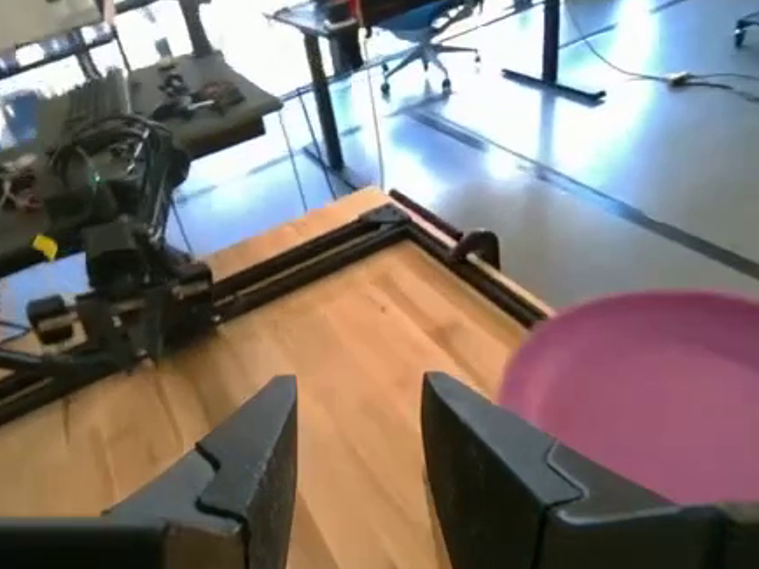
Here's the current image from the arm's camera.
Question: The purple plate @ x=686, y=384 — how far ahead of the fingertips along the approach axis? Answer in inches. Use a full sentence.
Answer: The remaining forward travel before the fingers are even with the purple plate @ x=686, y=384 is 7.4 in.

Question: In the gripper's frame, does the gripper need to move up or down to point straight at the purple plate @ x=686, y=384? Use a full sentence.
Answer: For pointing at the purple plate @ x=686, y=384, the required vertical shift in gripper coordinates is down.

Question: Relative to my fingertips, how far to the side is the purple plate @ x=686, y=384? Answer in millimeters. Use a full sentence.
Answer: I need to move sideways to line up with the purple plate @ x=686, y=384, and the move is 205 mm to the right.

